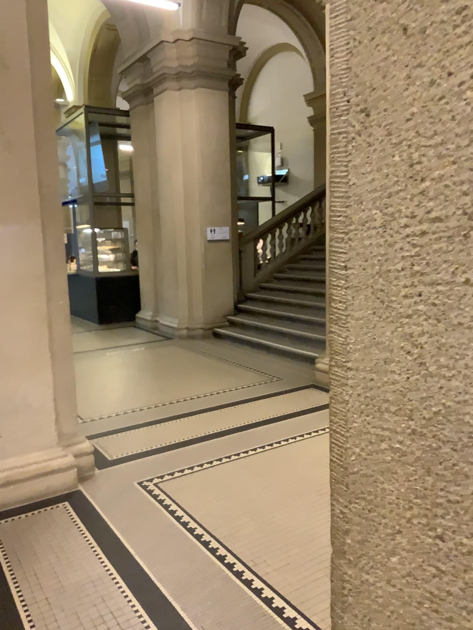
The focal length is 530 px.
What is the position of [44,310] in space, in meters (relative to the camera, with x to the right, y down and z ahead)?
(-1.24, 0.01, 3.42)

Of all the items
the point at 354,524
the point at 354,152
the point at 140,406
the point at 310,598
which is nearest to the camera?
the point at 354,152

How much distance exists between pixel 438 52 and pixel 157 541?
9.67ft

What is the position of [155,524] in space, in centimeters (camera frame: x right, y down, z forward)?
(-46, 124, 301)

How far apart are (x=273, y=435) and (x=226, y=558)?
5.53 feet

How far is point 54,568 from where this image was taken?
2.63 metres

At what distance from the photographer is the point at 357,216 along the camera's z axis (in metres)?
0.37

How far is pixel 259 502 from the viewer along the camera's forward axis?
3.24 metres

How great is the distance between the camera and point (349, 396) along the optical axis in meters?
0.40

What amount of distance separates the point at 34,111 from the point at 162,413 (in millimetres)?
2751

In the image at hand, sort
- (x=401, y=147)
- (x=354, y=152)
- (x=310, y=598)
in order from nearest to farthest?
(x=401, y=147)
(x=354, y=152)
(x=310, y=598)

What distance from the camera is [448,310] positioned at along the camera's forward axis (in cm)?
32

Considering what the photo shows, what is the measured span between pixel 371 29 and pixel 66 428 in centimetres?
366

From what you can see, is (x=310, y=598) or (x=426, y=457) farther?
(x=310, y=598)

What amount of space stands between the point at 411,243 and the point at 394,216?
2 centimetres

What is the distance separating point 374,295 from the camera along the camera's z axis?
369 mm

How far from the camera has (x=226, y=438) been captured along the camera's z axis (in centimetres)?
428

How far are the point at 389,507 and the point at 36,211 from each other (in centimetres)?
326

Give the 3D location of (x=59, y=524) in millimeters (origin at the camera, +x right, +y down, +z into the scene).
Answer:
(-1018, 1248, 3043)

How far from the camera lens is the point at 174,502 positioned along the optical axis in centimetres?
326

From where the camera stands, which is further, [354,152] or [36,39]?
[36,39]

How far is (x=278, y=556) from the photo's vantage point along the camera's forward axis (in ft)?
8.77

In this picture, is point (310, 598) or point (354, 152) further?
point (310, 598)
